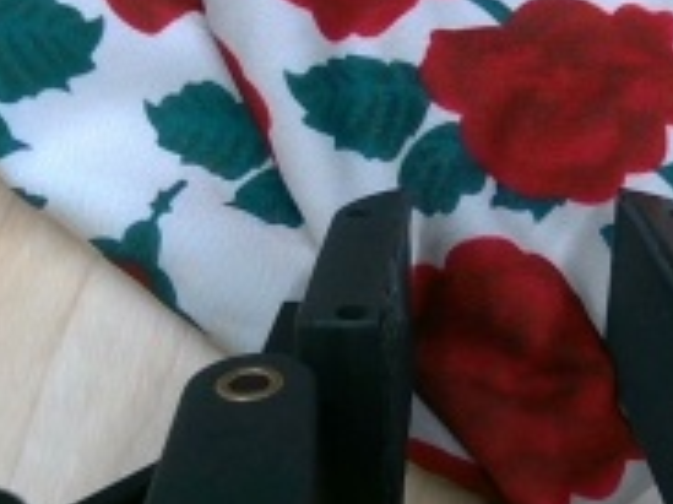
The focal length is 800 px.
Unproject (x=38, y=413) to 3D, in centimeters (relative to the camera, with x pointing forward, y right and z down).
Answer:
(11.6, -4.0, 2.2)

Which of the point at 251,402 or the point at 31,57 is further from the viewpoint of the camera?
the point at 31,57

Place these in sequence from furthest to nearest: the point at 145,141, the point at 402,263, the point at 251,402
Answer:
the point at 145,141 → the point at 402,263 → the point at 251,402

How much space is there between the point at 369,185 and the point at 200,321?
2.8 cm

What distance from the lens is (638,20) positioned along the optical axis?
0.12 meters

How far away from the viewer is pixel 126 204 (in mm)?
108

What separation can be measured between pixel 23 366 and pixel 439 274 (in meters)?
0.06

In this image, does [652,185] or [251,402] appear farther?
[652,185]

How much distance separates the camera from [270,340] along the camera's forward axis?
0.286 ft

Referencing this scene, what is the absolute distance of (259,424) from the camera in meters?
0.07

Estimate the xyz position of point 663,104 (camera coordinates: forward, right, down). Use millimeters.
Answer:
(102, 44, -20)

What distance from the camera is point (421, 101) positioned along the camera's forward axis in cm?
10.5

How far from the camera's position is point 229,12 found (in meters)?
0.11

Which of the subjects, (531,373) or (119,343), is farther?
(119,343)

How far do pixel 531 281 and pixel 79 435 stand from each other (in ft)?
0.21

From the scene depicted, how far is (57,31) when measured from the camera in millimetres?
114

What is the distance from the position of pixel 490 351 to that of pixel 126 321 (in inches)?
2.11

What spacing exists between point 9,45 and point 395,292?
0.07 meters

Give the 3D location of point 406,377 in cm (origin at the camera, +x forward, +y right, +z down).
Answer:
(8.8, 0.8, 1.4)

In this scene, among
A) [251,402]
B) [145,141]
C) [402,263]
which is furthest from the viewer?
[145,141]

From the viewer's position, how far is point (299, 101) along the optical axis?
0.341ft

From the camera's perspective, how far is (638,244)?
86 millimetres

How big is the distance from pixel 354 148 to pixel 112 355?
0.05m
